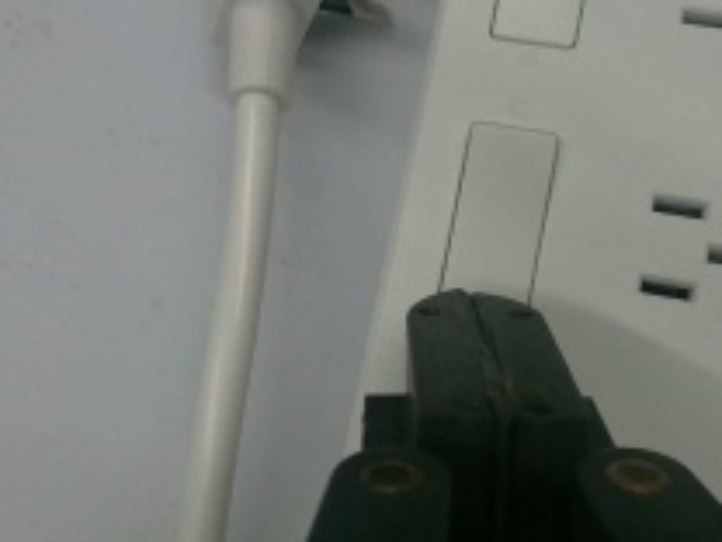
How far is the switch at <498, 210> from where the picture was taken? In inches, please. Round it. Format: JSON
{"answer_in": 5}
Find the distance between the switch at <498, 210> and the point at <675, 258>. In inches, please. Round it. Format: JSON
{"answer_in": 1}
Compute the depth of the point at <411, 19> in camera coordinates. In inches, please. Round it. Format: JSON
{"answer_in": 6}
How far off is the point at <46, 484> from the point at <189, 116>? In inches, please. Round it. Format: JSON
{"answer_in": 3}
